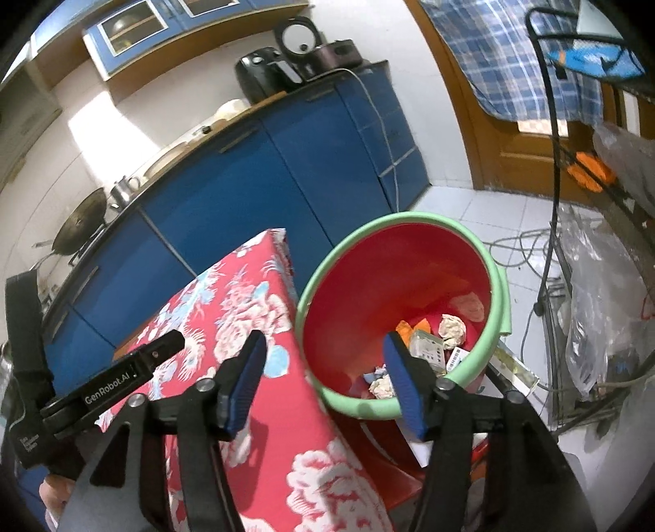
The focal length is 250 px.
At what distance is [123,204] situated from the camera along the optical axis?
30.86 inches

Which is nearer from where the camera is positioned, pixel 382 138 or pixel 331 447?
pixel 331 447

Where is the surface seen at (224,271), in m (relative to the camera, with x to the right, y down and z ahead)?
(-0.187, 0.001, 0.439)

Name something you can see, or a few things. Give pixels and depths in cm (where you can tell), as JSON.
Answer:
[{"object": "small carton", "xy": [428, 348], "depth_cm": 37.3}, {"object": "black wire rack", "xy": [556, 163]}]

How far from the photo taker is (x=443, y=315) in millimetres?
416

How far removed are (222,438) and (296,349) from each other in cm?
17.0

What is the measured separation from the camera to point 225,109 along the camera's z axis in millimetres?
836

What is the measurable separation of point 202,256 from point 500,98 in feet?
4.24

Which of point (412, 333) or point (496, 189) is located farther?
point (496, 189)

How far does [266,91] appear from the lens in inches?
32.83

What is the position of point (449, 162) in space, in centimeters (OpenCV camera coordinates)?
(66.4, -58.8, 115.1)

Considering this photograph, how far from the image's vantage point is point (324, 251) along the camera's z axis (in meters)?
1.00

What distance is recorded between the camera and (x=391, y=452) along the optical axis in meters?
0.32

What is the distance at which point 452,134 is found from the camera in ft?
3.33

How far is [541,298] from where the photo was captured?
53.4 cm

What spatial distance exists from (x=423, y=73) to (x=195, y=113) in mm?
1114

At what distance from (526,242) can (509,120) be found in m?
0.52

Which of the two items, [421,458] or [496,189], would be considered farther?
[496,189]
